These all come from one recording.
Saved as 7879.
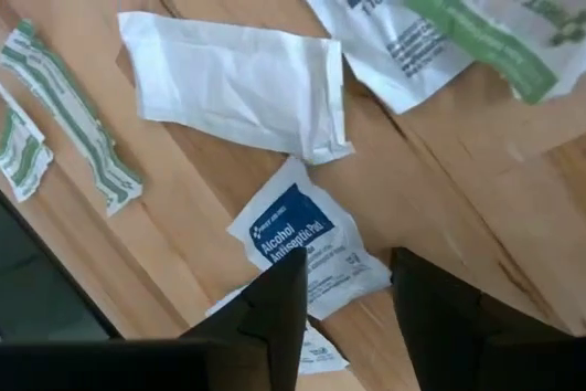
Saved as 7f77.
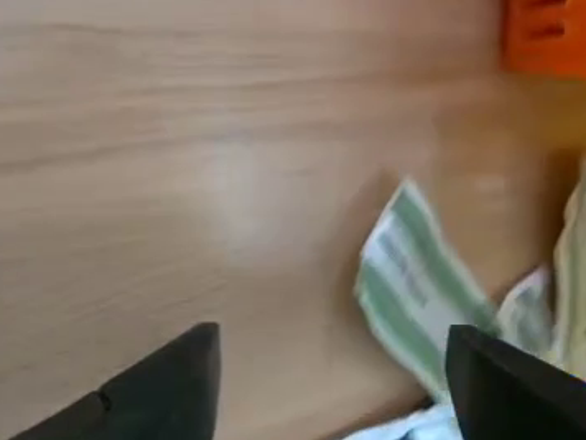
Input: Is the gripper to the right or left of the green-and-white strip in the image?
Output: left
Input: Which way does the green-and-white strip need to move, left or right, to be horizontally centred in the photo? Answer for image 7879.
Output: right
